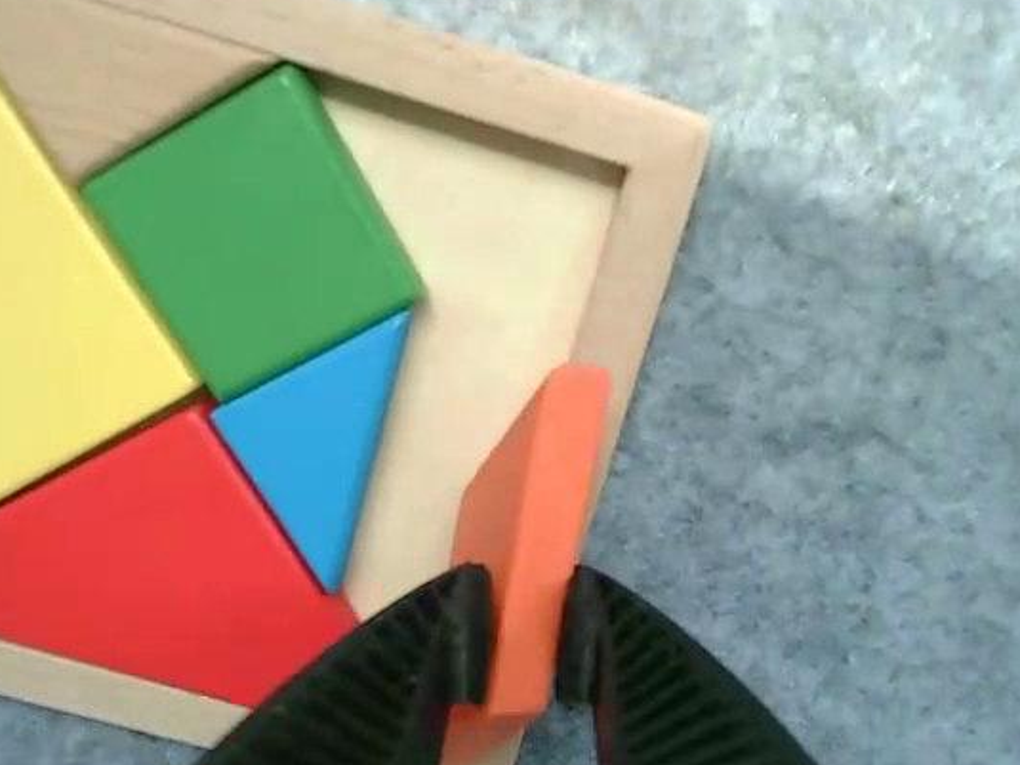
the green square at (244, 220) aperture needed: 0.04 m.
